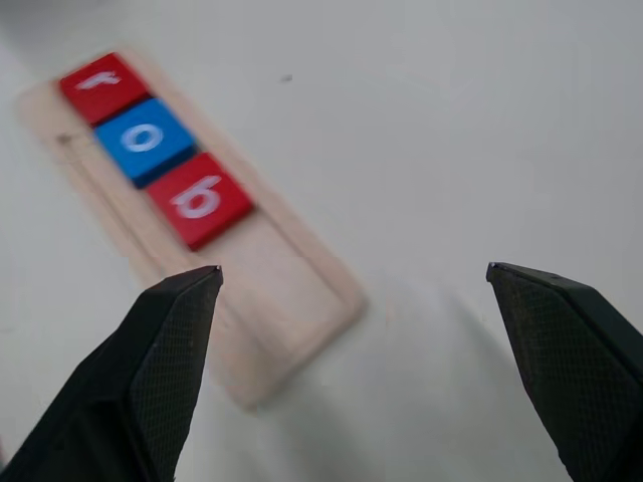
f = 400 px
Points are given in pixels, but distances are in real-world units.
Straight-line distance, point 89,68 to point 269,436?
173 mm
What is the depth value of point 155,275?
149 mm
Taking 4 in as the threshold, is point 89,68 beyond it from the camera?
Yes
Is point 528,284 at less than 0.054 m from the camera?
No
